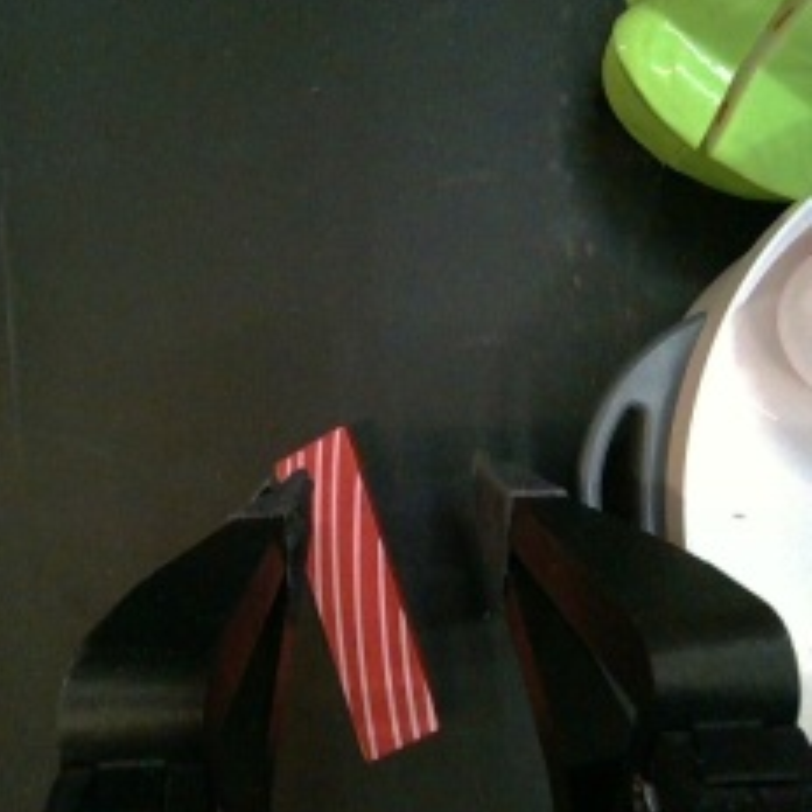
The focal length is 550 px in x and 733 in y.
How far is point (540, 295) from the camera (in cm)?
18.3
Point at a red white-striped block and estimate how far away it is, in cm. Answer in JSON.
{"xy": [355, 589], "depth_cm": 17.2}
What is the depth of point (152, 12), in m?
0.211
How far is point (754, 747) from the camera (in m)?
0.069
